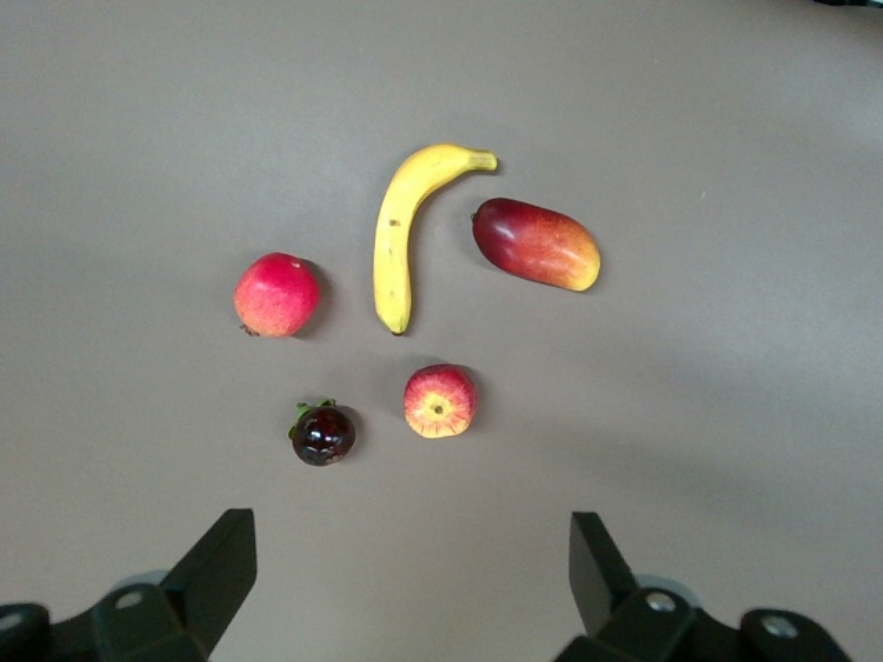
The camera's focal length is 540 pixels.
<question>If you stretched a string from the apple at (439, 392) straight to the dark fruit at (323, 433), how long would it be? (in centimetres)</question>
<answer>I get 12.4 cm.</answer>
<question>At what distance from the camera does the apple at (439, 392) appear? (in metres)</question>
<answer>The camera is 0.480 m from the apple at (439, 392).</answer>
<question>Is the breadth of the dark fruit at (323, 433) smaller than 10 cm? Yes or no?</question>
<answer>yes</answer>
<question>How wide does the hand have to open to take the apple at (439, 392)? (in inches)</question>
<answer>Best guess: 2.6 in.</answer>
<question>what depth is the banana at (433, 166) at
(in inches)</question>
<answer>The camera is 19.1 in from the banana at (433, 166).</answer>
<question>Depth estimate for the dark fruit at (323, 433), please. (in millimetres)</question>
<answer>Approximately 513 mm.</answer>
